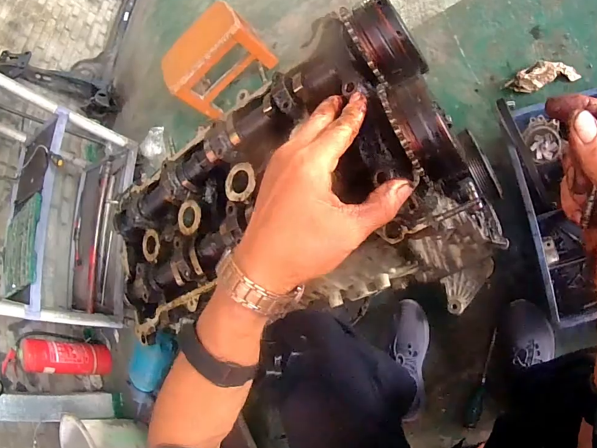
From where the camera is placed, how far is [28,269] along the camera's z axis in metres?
0.859

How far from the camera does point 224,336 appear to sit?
0.263 metres

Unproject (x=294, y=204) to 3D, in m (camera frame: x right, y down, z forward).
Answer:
(-0.003, -0.012, 0.232)

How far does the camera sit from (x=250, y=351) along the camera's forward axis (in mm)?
272

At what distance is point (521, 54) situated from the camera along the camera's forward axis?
72.3cm

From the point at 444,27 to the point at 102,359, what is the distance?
152.8cm

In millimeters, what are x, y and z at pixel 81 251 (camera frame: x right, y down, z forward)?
(-859, 118, 1299)

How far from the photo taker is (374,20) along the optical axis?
0.877ft

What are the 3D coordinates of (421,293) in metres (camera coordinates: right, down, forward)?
(0.257, 0.149, 0.756)

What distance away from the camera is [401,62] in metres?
0.266

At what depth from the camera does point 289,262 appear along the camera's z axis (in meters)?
0.238

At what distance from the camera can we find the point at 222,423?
0.986ft

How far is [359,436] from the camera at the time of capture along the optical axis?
45.8cm
